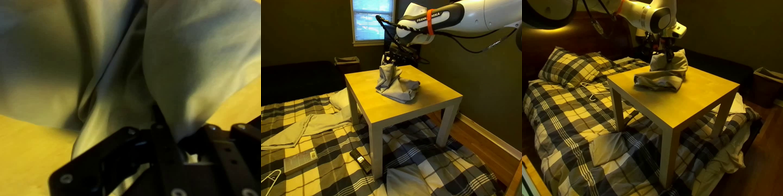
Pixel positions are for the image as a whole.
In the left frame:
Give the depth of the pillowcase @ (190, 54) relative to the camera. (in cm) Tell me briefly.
The pillowcase @ (190, 54) has a depth from the camera of 12.7 centimetres.
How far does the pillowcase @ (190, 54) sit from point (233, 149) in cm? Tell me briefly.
The straight-line distance between point (233, 149) and the pillowcase @ (190, 54) is 6.1 centimetres.
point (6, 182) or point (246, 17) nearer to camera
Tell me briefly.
Looking at point (6, 182) and point (246, 17), what sits nearer the lens is point (246, 17).
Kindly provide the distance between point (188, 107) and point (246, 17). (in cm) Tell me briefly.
Point (246, 17) lies at a distance from point (188, 107) of about 7.0 centimetres.
